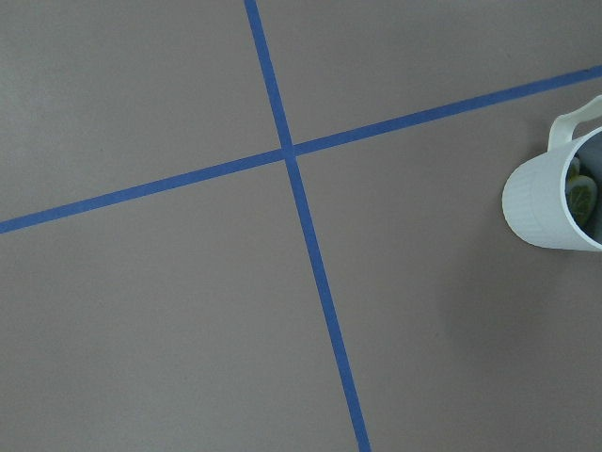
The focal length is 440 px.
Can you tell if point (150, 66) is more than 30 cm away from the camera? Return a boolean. True
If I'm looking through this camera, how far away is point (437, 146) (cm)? Looks like 37.9 cm.
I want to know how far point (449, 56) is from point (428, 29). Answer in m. About 0.029 m, straight-line.
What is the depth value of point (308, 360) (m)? Depth: 0.376 m.
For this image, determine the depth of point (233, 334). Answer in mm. Its depth is about 378 mm.
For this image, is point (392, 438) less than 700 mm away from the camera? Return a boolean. True
